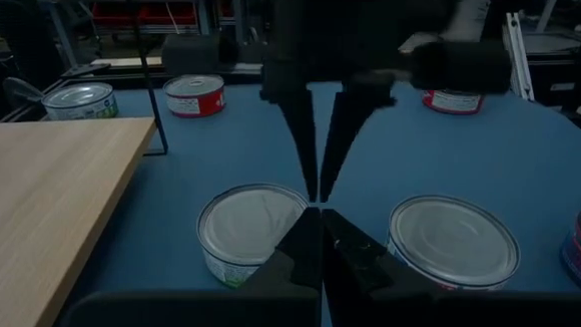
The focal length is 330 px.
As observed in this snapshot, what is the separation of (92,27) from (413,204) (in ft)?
13.466

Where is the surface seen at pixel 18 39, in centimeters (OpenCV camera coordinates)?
(-91.2, -41.5, 110.0)

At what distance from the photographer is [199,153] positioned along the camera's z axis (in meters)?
0.380

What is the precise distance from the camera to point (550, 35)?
368.9 centimetres

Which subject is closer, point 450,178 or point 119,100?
point 450,178

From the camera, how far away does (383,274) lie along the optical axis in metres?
0.063

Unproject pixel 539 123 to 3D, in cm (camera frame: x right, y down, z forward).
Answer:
(33.9, -5.4, 43.3)

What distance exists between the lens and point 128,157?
0.961ft

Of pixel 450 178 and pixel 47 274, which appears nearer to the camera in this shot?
pixel 47 274

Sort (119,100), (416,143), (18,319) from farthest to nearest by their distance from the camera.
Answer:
1. (119,100)
2. (416,143)
3. (18,319)

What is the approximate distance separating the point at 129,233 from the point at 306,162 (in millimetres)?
175

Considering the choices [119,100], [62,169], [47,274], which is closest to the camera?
[47,274]

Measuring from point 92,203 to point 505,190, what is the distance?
372 mm

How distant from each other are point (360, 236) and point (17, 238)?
0.789 ft

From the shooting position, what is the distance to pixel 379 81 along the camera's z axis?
0.183 m

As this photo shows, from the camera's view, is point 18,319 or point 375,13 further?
point 18,319

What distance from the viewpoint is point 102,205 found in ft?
0.793

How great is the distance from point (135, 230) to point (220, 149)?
0.139 metres

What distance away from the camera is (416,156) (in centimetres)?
37.0

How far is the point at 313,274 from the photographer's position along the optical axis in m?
0.063

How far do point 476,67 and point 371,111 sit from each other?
2.28 inches

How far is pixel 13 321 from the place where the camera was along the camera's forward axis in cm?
16.7

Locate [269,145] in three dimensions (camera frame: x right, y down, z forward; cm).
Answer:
(-2.5, -2.1, 39.4)
